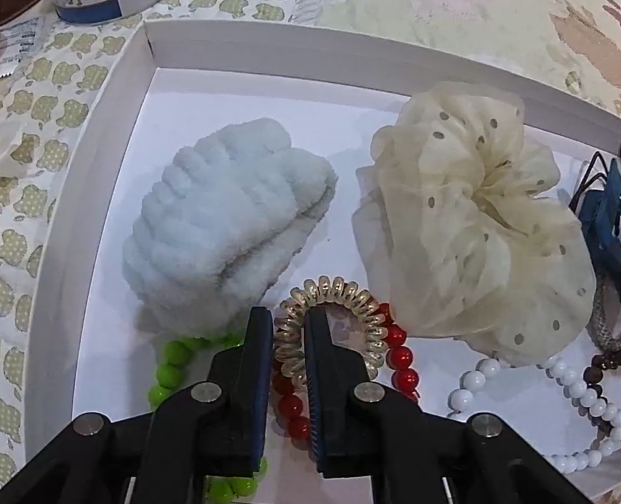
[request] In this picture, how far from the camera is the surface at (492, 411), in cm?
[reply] 14.8 cm
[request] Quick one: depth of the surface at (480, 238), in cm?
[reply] 13.3 cm
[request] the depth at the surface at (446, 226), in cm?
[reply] 13.1 cm
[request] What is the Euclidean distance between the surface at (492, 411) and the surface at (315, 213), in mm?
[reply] 119 mm
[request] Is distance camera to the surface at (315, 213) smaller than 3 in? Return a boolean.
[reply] false
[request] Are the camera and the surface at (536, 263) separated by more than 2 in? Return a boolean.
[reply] true
